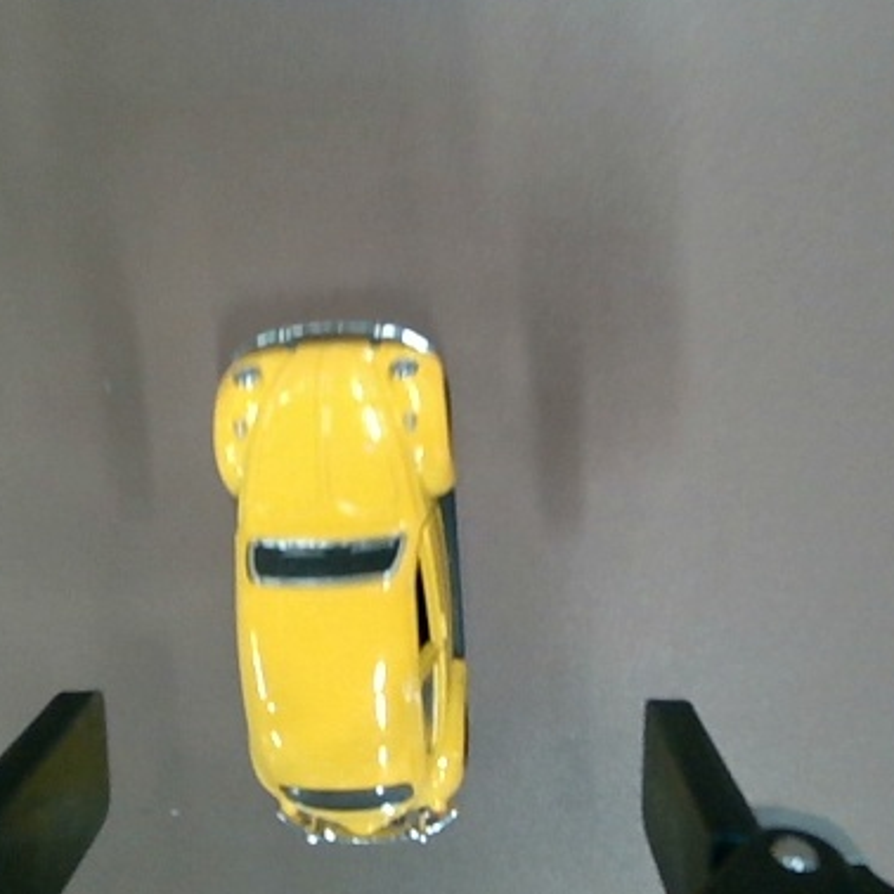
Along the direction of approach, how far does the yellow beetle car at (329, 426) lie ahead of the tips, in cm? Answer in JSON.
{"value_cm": 1.4}
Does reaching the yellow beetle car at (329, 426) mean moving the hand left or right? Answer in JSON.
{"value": "left"}
